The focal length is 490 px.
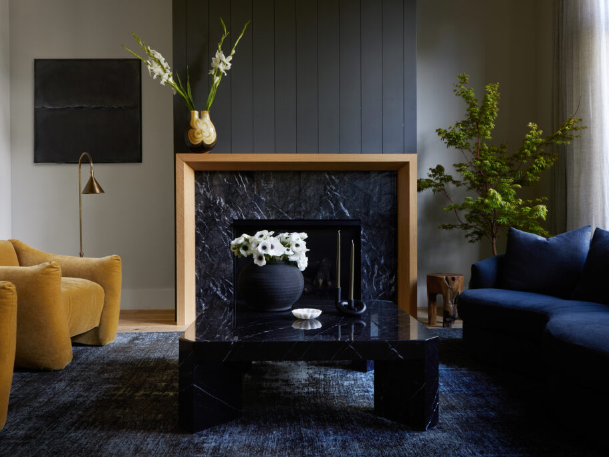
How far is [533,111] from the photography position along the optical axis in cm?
458

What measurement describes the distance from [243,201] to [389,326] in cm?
211

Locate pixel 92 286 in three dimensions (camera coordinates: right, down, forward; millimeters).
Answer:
(-1282, 347, 2950)

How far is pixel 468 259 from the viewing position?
458 centimetres

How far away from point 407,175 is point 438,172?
45cm

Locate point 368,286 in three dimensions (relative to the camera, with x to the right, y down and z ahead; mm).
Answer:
(505, 458, 3938)

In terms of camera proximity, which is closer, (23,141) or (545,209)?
(545,209)

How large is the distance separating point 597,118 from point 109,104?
157 inches

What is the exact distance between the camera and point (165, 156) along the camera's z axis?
4523 mm

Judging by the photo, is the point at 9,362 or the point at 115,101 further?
the point at 115,101

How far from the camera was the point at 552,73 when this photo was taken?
4153 millimetres

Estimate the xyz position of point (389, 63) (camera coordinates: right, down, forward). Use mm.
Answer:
(667, -1300, 3893)

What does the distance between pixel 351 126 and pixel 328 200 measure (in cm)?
60

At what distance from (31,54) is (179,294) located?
2697 millimetres

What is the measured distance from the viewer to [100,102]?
4.44 metres

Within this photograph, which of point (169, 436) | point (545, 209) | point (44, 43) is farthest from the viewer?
point (44, 43)

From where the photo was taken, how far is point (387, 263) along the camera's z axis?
396 cm

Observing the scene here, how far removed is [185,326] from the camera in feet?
12.2

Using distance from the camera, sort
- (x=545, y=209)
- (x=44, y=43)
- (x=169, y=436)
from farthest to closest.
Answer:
(x=44, y=43) > (x=545, y=209) > (x=169, y=436)

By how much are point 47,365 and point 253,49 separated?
8.69 feet

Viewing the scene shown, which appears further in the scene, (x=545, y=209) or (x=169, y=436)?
(x=545, y=209)

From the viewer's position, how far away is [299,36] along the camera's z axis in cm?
385

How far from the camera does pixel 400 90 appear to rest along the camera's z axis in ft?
12.8
